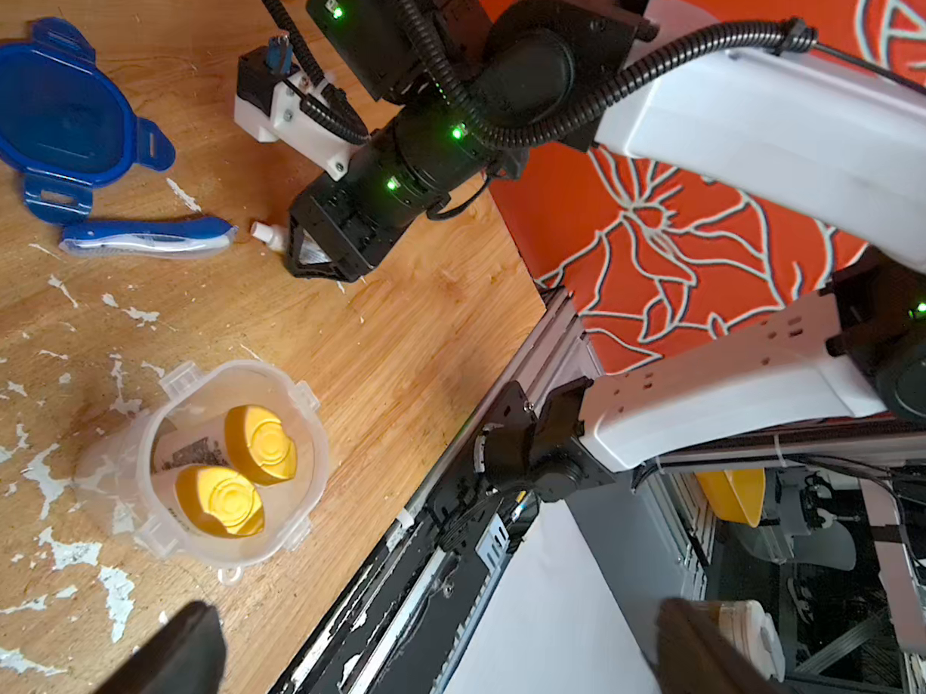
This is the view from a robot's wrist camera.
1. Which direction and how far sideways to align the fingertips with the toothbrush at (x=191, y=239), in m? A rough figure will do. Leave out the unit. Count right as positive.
-0.17
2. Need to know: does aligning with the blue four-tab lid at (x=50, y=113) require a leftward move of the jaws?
yes
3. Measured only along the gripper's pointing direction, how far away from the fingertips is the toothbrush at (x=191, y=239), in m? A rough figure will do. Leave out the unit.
0.28
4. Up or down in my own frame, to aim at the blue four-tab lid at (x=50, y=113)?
up
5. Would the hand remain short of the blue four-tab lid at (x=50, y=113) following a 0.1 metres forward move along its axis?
yes
